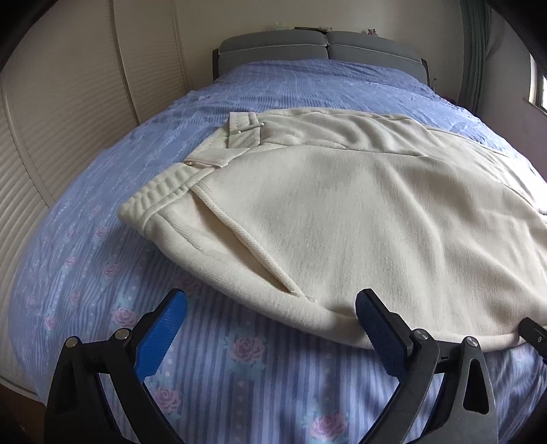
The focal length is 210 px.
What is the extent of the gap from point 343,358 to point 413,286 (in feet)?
0.23

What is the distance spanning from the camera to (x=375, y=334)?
0.262 feet

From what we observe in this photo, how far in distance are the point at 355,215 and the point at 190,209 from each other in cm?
12.2

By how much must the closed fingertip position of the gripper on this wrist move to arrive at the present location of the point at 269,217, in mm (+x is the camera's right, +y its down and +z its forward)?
(-1, -45, 20)

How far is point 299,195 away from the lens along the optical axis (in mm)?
163

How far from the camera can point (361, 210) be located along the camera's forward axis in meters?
0.15

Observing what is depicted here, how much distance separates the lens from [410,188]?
6.63 inches

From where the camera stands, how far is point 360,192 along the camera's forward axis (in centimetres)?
16.5

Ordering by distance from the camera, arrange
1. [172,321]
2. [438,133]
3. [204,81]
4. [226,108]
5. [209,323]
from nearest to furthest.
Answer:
[172,321]
[209,323]
[438,133]
[226,108]
[204,81]

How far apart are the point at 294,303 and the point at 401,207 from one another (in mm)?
128

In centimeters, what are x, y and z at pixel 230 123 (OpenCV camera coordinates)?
(-6.3, -17.3, 29.9)

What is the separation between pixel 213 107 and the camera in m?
0.42

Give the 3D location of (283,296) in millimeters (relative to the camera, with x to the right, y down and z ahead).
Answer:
(7, 33, 105)

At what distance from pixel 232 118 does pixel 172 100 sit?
1.74 metres

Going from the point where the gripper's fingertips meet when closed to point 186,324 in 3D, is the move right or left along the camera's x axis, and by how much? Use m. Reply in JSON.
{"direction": "left", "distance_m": 0.055}

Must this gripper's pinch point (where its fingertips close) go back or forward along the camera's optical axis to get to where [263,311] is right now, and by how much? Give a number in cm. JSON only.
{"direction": "back", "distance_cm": 2.9}

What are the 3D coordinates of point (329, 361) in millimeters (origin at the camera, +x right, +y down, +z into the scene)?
(34, 74, 101)

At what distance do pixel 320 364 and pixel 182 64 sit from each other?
2.35m

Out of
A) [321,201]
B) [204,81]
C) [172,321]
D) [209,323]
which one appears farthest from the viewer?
[204,81]

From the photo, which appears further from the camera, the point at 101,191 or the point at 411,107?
the point at 411,107

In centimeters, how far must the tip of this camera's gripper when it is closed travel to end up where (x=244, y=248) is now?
3.0

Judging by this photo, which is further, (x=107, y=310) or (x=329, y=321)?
(x=107, y=310)

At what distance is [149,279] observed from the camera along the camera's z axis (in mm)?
146

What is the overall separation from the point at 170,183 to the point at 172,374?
0.14 meters

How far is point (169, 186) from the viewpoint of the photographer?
0.15m

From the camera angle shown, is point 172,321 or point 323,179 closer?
point 172,321

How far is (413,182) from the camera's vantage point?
170 millimetres
